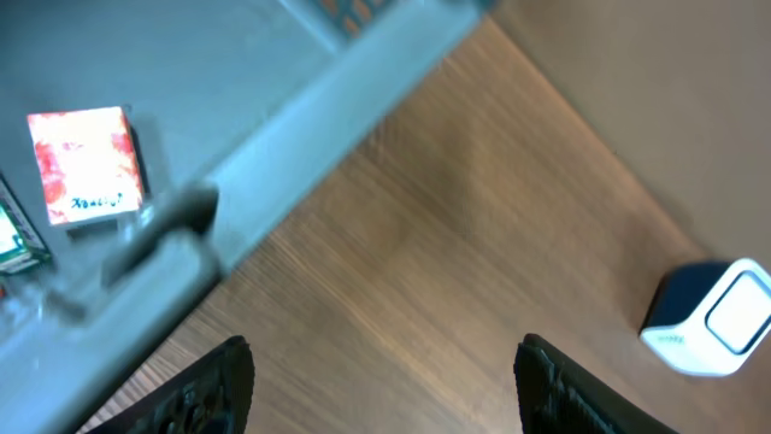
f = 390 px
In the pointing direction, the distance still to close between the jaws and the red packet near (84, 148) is 19 centimetres.
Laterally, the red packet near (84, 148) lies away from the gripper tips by 21 centimetres to the left.
